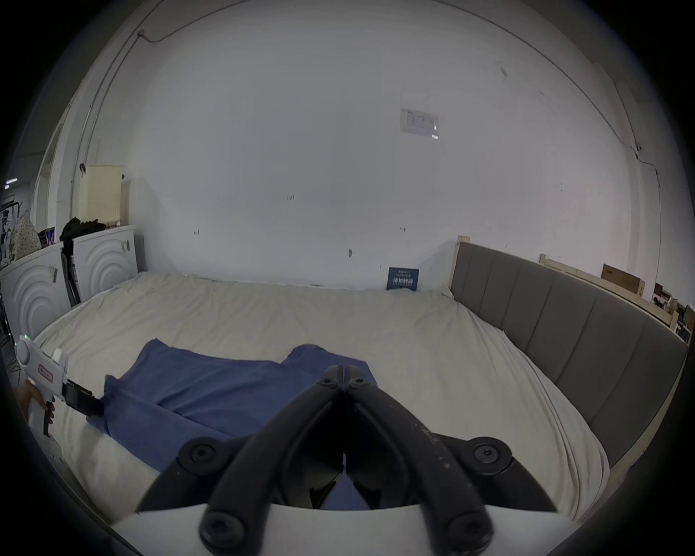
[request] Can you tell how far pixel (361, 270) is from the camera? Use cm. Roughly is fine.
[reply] about 112 centimeters
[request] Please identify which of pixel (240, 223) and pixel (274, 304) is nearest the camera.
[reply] pixel (274, 304)
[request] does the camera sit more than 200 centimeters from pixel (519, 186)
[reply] no
